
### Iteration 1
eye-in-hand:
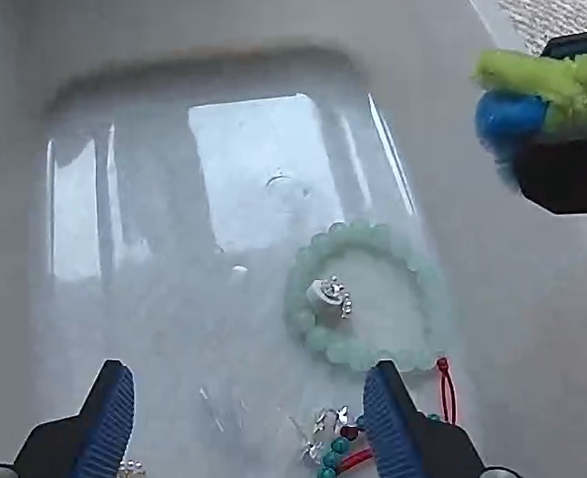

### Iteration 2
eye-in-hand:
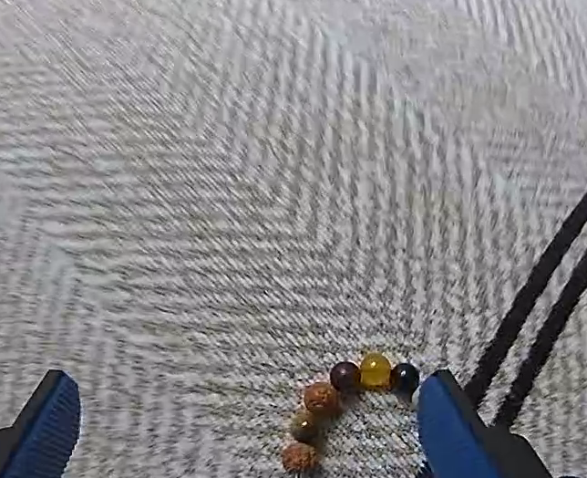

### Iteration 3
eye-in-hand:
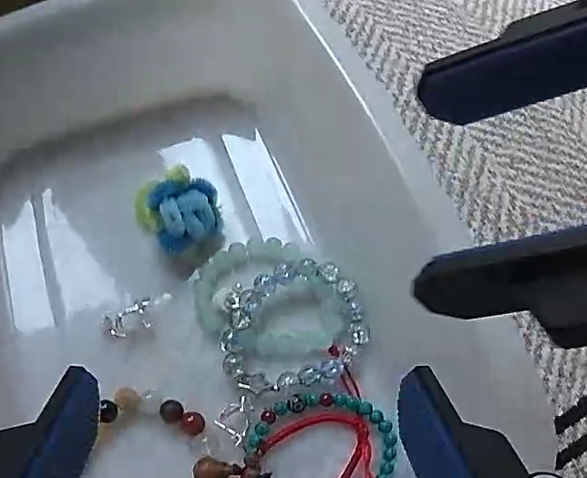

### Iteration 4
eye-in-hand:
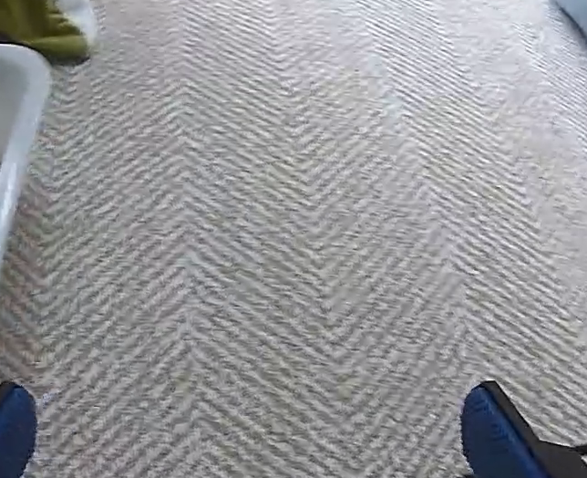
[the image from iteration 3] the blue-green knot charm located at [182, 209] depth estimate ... 0.241 meters
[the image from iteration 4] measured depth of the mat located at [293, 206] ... 0.331 meters
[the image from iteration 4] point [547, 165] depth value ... 0.386 meters
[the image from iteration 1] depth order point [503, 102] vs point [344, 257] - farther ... point [344, 257]
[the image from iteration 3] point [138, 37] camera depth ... 0.266 meters
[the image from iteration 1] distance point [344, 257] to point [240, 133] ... 0.071 meters
